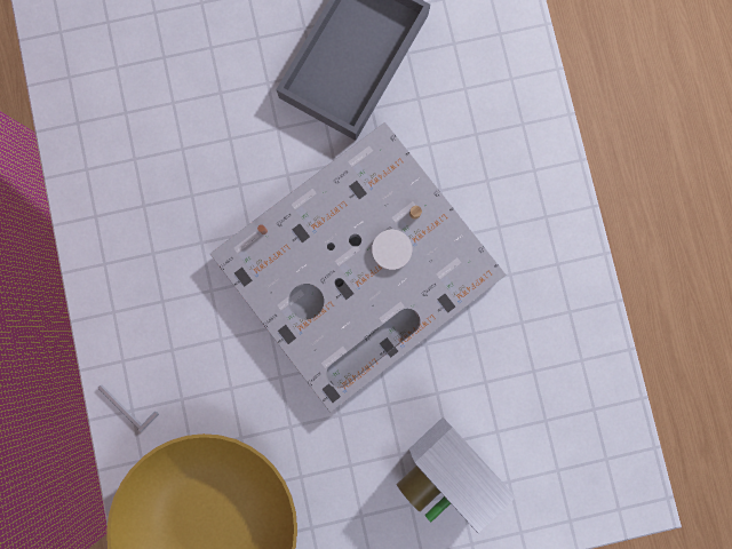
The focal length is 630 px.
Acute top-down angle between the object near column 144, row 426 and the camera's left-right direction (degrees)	44
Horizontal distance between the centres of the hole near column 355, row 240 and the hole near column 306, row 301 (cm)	7.0
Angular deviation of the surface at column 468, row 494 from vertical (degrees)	90
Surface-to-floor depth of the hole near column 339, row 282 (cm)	1.3
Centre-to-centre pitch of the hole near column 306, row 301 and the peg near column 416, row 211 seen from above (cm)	12.6
